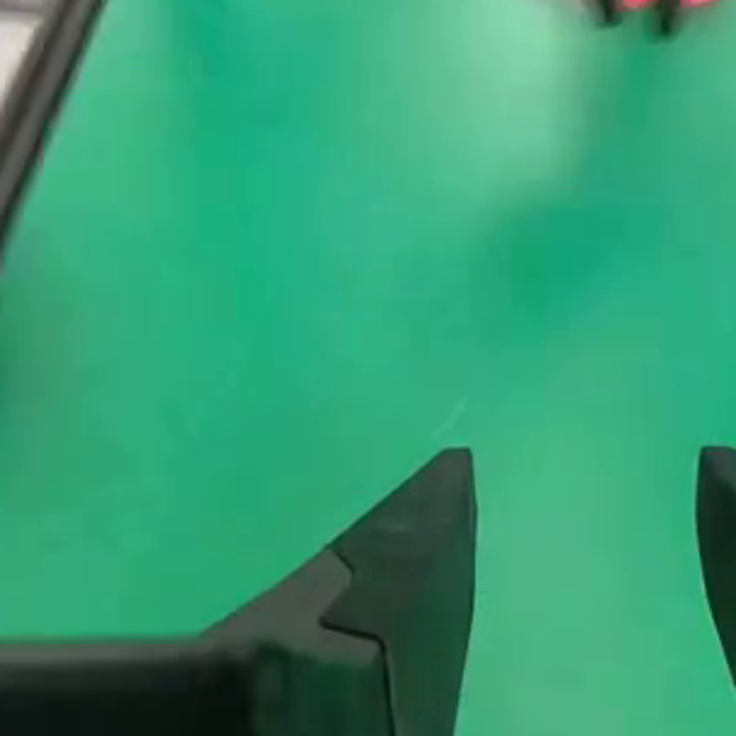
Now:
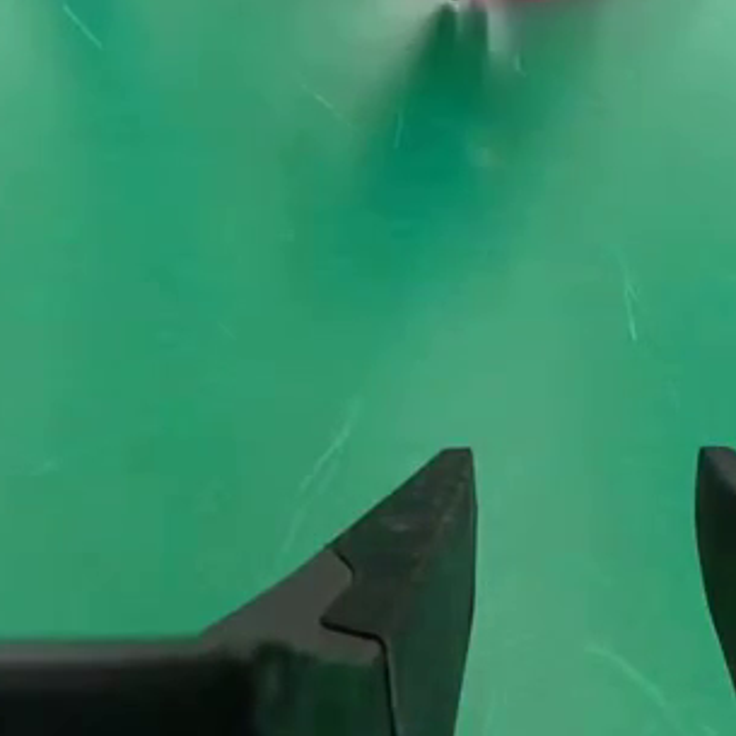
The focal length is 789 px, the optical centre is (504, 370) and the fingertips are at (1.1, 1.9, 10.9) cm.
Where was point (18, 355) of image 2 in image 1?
[172, 336]
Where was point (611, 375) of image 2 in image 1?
[690, 376]
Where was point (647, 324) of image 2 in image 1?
[731, 328]
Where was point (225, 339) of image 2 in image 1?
[346, 333]
